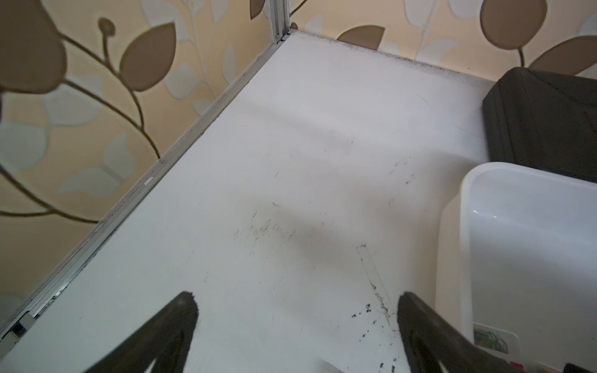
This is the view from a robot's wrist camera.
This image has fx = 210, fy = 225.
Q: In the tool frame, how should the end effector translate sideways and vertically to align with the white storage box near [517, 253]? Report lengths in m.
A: right 0.247m, then down 0.081m
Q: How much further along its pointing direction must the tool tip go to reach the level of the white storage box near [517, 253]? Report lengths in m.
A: 0.115m
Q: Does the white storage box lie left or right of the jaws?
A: right
